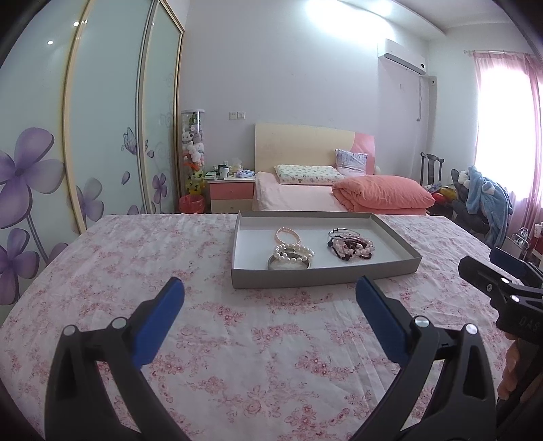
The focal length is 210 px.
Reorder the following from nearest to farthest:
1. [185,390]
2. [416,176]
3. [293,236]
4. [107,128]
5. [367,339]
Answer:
[185,390]
[367,339]
[293,236]
[107,128]
[416,176]

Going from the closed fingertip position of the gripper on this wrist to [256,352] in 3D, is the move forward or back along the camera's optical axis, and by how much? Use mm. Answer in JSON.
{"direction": "forward", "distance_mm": 58}

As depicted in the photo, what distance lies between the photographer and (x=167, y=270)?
0.30m

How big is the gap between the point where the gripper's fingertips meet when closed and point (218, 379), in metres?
0.13

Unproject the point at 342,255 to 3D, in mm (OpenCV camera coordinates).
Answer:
(128, 61, 355)

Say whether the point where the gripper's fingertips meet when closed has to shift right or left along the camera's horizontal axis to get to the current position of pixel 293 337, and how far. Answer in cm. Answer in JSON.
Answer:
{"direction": "right", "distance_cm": 2.6}

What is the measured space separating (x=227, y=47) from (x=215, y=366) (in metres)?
2.62

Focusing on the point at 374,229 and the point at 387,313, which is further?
the point at 374,229

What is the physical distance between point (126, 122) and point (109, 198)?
1.724 ft

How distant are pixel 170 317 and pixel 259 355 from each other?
143 mm

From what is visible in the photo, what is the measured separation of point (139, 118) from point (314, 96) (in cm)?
183.8

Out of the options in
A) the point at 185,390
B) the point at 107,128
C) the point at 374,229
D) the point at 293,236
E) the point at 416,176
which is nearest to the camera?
the point at 185,390

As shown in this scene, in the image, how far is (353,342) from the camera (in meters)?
0.20

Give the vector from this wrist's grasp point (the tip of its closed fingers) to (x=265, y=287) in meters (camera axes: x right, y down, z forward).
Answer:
(-0.007, 0.058, 0.151)

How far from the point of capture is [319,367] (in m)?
0.17

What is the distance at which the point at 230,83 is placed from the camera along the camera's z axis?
6.185ft

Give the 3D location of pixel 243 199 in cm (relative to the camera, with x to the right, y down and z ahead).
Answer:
(-27.0, -21.4, 206.9)

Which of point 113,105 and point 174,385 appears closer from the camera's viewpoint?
point 174,385

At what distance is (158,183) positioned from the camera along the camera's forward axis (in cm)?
165.3

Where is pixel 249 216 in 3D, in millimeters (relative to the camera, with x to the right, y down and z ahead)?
(-47, -10, 455)

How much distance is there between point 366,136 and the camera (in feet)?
7.35

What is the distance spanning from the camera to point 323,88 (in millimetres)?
2017

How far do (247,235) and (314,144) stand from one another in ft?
6.77

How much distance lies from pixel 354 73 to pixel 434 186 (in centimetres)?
170.8

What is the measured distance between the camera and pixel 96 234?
0.38 metres

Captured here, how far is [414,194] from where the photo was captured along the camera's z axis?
1229 millimetres

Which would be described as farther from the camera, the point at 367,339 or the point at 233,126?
the point at 233,126
